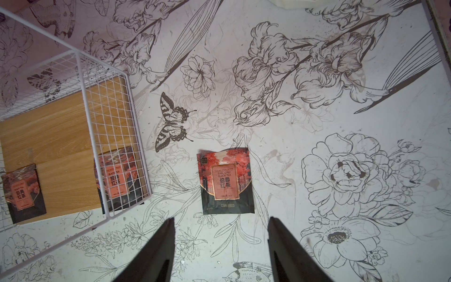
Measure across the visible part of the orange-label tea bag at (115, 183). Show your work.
Actual span ≈ 4.7 cm
Endpoints: (111, 166), (118, 196)
Span in pixels = √((118 − 111)² + (196 − 166)²) = 31 px
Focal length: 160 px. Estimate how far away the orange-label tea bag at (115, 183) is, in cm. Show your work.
Distance from the camera = focal length × actual span ÷ span in pixels = 160 × 4.7 ÷ 31 = 24.3 cm
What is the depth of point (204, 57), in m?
0.247
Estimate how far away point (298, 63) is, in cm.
22.2
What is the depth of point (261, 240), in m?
0.234
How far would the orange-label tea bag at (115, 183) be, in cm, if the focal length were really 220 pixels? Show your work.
Distance from the camera = focal length × actual span ÷ span in pixels = 220 × 4.7 ÷ 31 = 33.4 cm
